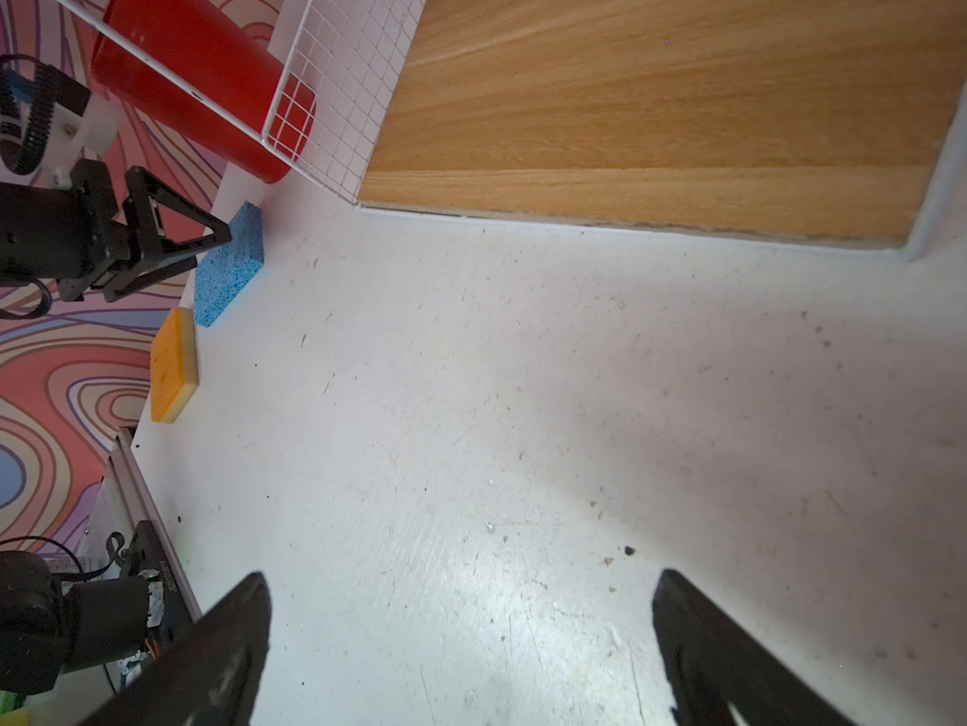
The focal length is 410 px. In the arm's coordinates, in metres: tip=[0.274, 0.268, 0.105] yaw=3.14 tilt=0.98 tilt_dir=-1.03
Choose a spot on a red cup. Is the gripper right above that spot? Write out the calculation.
Red cup: pixel (182, 31)
Where the gripper would land: (591, 556)
Gap right in the image ≈ -0.243 m
Gap up in the image ≈ 0.355 m
Image right, in the arm's axes = (cos(yaw), sin(yaw)) = (cos(3.14), sin(3.14)) = (-1.000, 0.002)
Image up, in the arm's axes = (-sin(yaw), cos(yaw)) = (-0.002, -1.000)
Move = gap right * image right + gap up * image up = -0.243 * (-1.000, 0.002) + 0.355 * (-0.002, -1.000) = (0.242, -0.355) m
Target = tip + move = (0.274, 0.268) + (0.242, -0.355) = (0.516, -0.087) m
Length of the move = sqrt(0.242^2 + (-0.355)^2) = 0.430 m
Lined up (within 0.02 m)? 0.430 >= 0.02, so no
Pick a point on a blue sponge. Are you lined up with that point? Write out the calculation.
Blue sponge: pixel (231, 263)
Where the gripper would land: (591, 556)
Gap right in the image ≈ -0.343 m
Gap up in the image ≈ 0.245 m
Image right, in the arm's axes = (cos(yaw), sin(yaw)) = (cos(3.14), sin(3.14)) = (-1.000, 0.002)
Image up, in the arm's axes = (-sin(yaw), cos(yaw)) = (-0.002, -1.000)
Move = gap right * image right + gap up * image up = -0.343 * (-1.000, 0.002) + 0.245 * (-0.002, -1.000) = (0.343, -0.246) m
Target = tip + move = (0.274, 0.268) + (0.343, -0.246) = (0.617, 0.022) m
Length of the move = sqrt(0.343^2 + (-0.246)^2) = 0.422 m
Lined up (within 0.02 m)? 0.422 >= 0.02, so no
